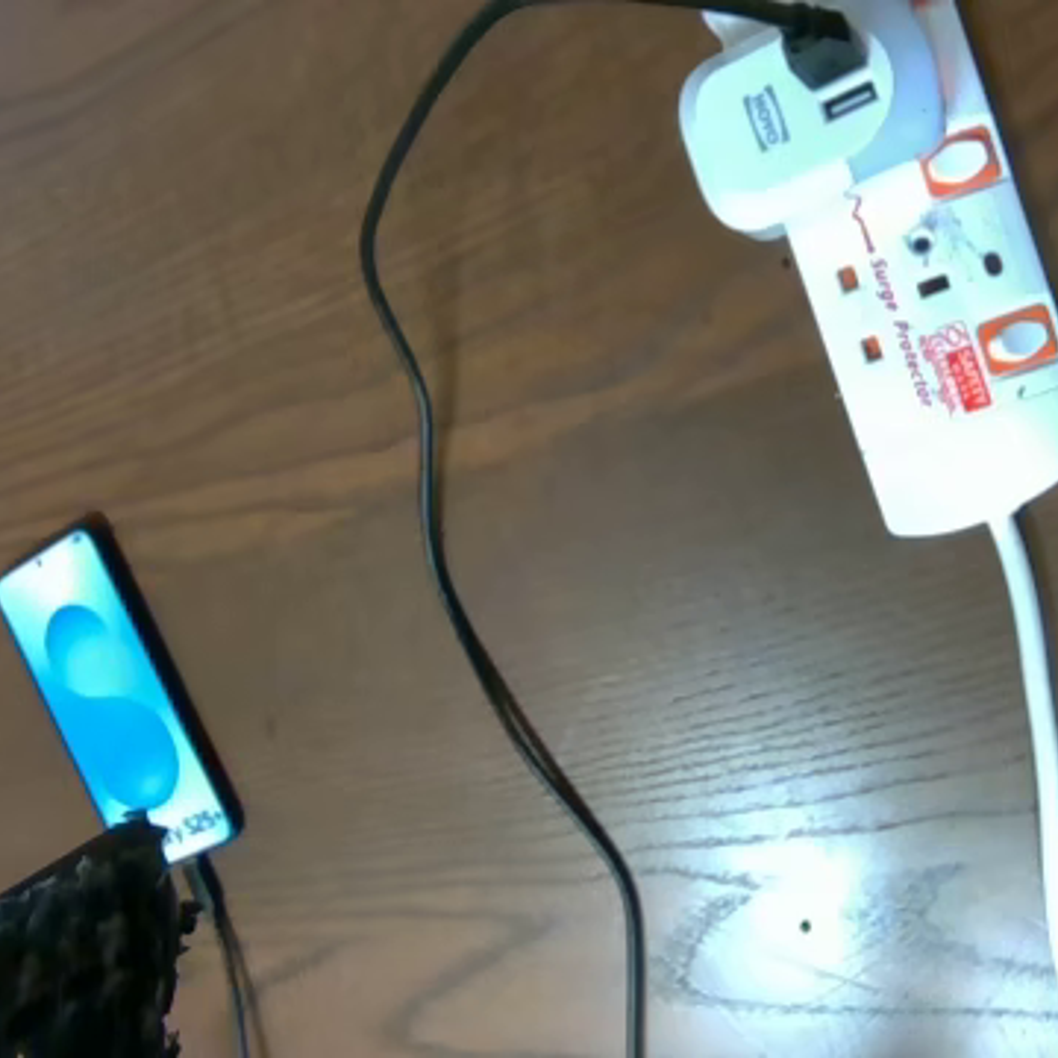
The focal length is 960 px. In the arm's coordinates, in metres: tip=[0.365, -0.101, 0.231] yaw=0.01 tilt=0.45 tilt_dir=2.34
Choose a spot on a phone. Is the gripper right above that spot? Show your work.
Phone: at (69, 598)
Spot straight below the gripper: (848, 557)
Gap right in the image ≈ -0.346 m
Gap up in the image ≈ -0.035 m
Image right, in the arm's axes = (cos(yaw), sin(yaw)) = (cos(0.01), sin(0.01)) = (1.000, 0.010)
Image up, in the arm's axes = (-sin(yaw), cos(yaw)) = (-0.010, 1.000)
Move = gap right × image right + gap up × image up = -0.346 × (1.000, 0.010) + (-0.035) × (-0.010, 1.000) = (-0.346, -0.038) m
Target = tip + move = (0.365, -0.101) + (-0.346, -0.038) = (0.019, -0.139) m
Length of the move = √((-0.346)² + (-0.038)²) = 0.348 m
Lined up (within 0.02 m)? 0.348 ≥ 0.02, so no
